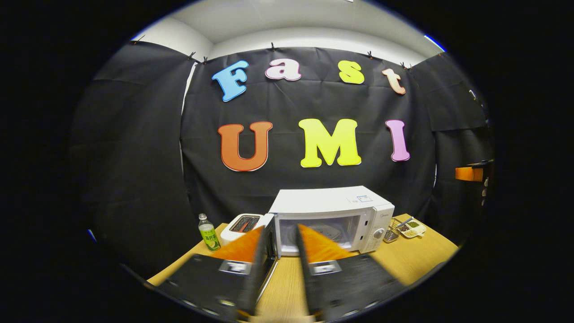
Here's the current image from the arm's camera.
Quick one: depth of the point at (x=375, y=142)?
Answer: approx. 26.8 in
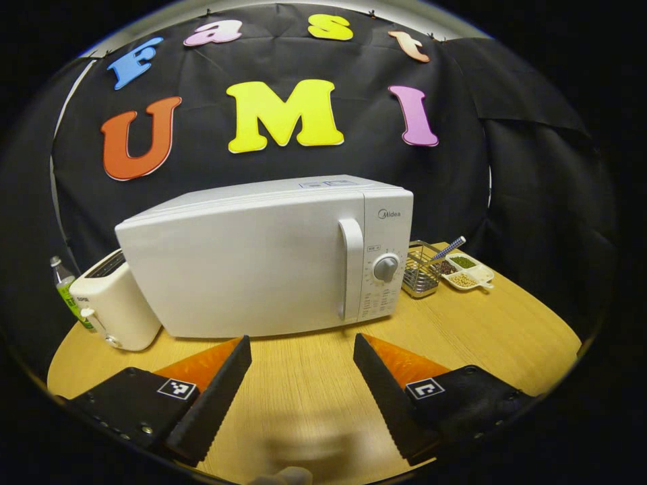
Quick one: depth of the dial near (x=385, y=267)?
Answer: approx. 10.9 in
